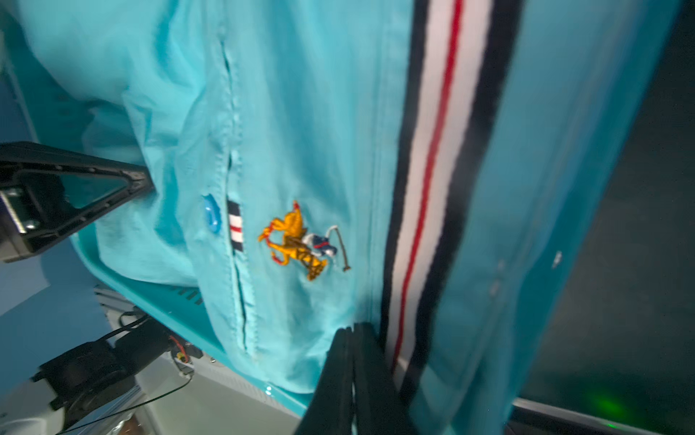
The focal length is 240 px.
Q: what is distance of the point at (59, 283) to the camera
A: I'd say 0.544 meters.
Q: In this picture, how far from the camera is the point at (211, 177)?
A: It's roughly 0.111 meters from the lens.
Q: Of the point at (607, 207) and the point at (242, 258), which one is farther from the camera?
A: Looks like the point at (607, 207).
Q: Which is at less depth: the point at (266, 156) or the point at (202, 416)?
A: The point at (266, 156) is nearer the lens.
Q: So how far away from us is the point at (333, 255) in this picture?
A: Roughly 0.104 meters.
